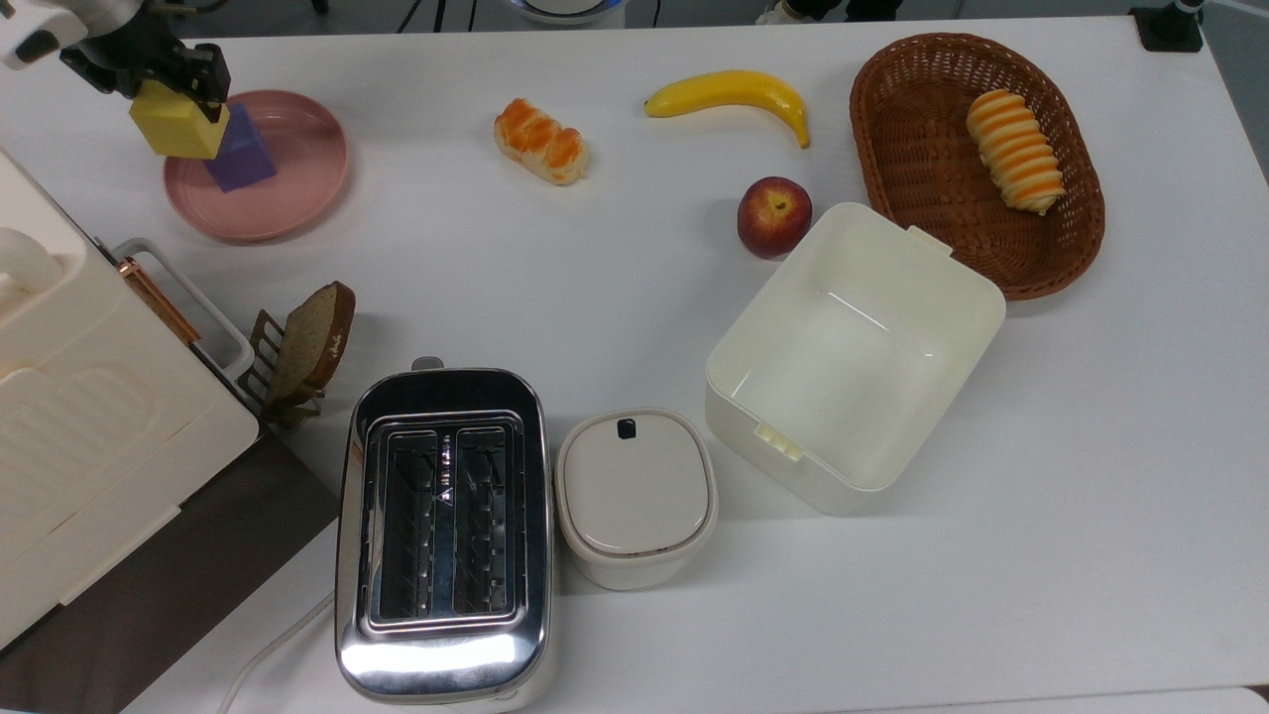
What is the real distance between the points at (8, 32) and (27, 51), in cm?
1.7
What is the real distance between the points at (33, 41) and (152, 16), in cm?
9.7
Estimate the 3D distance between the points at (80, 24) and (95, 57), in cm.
5.6
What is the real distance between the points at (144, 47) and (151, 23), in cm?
2.1
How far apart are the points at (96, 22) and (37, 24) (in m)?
0.040
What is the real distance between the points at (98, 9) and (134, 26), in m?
0.043
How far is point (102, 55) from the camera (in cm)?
74.0
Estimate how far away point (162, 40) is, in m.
0.765
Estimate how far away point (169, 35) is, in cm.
77.5
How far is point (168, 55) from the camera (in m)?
0.780
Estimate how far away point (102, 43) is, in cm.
72.5
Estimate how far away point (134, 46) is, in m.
0.742
